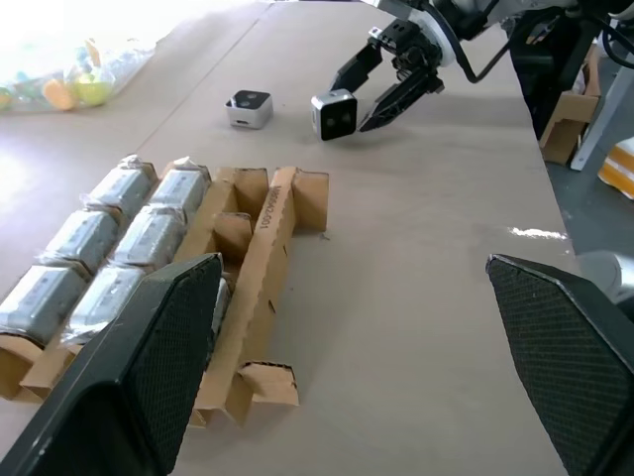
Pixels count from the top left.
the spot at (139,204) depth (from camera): 0.27 m
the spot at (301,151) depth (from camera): 0.37 m
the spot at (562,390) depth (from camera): 0.07 m
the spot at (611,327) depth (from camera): 0.06 m
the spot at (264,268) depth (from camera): 0.22 m
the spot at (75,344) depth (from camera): 0.18 m
